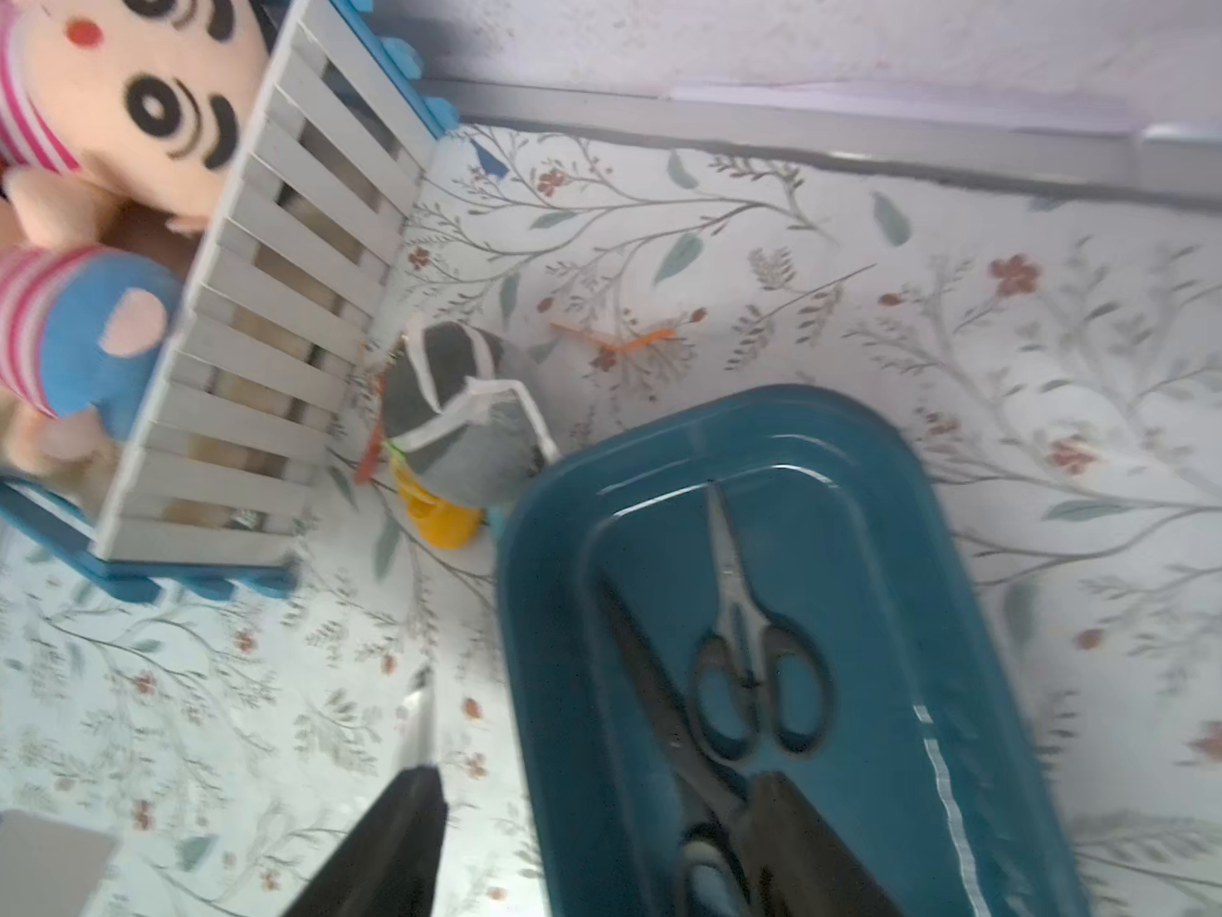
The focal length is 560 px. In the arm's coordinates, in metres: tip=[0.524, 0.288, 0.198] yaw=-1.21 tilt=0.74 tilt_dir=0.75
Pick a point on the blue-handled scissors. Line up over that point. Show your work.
Blue-handled scissors: at (748, 666)
Going straight down, the gripper lands at: (715, 687)
Gap right in the image ≈ 0.017 m
Gap up in the image ≈ 0.010 m
Image right, in the arm's axes = (cos(yaw), sin(yaw)) = (cos(-1.21), sin(-1.21)) = (0.353, -0.936)
Image up, in the arm's axes = (-sin(yaw), cos(yaw)) = (0.936, 0.353)
Move = gap right * image right + gap up * image up = 0.017 * (0.353, -0.936) + 0.010 * (0.936, 0.353) = (0.015, -0.012) m
Goal = tip + move = (0.524, 0.288) + (0.015, -0.012) = (0.539, 0.276) m
Distance to move = sqrt(0.015^2 + (-0.012)^2) = 0.019 m
Lined up before moving (within 0.02 m)? 0.019 < 0.02, so yes
